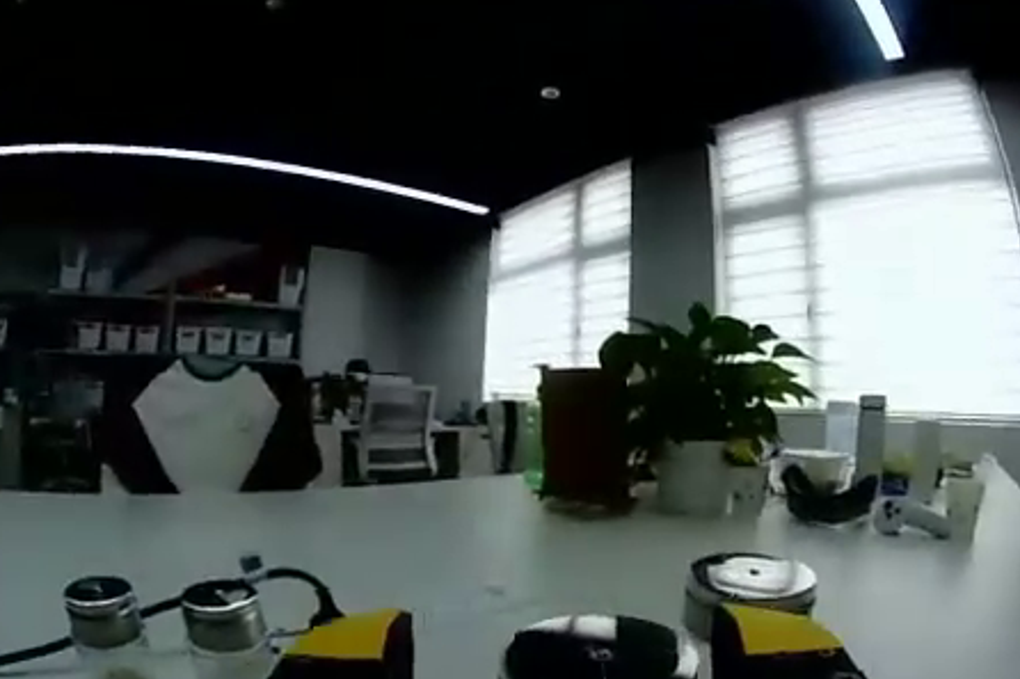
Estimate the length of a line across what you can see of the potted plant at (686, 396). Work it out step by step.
True span ≈ 30.6 cm
Edges: (636, 461), (743, 323)
Span in pixels = √((743 - 636)² + (461 - 323)²) = 175 px
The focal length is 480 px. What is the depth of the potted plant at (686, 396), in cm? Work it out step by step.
Depth = focal length · true span / span in pixels = 480 · 30.6 / 175 = 83.9 cm
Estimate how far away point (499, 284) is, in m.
4.302
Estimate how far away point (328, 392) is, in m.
2.799
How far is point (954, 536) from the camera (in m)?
0.527
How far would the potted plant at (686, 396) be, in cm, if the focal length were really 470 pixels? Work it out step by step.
Depth = focal length · true span / span in pixels = 470 · 30.6 / 175 = 82.2 cm
